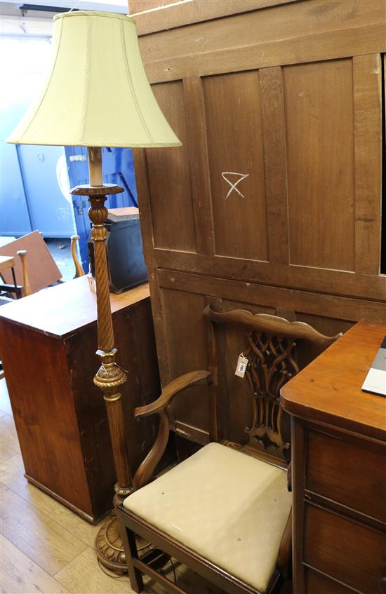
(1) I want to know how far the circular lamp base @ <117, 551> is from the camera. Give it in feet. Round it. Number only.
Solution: 9
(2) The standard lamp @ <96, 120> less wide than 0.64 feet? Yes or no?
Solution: No
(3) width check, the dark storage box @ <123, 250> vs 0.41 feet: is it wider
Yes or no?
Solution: Yes
